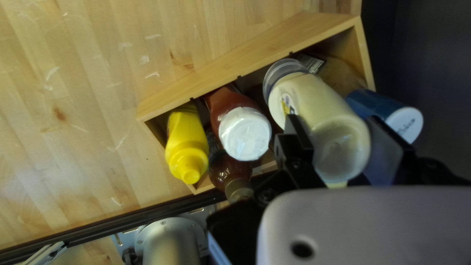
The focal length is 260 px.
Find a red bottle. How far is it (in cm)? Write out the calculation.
Position in the image: (230, 105)
Edges: (218, 135), (260, 109)
Span in pixels = sqrt((260 - 218)**2 + (135 - 109)**2) = 49 px
Physical span ~ 5.0 cm
Distance = focal length * physical span / span in pixels = 260 * 5.0 / 49 = 26.5 cm
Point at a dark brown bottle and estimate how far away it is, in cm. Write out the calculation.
Position in the image: (228, 169)
Edges: (211, 180), (252, 169)
Span in pixels = sqrt((252 - 211)**2 + (180 - 169)**2) = 42 px
Physical span ~ 5.3 cm
Distance = focal length * physical span / span in pixels = 260 * 5.3 / 42 = 32.8 cm
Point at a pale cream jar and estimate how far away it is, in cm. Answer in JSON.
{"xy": [321, 118], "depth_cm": 14.5}
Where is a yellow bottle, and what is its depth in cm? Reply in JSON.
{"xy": [186, 147], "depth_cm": 26.1}
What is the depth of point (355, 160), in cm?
14.8
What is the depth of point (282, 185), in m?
0.12
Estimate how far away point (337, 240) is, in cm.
7.2
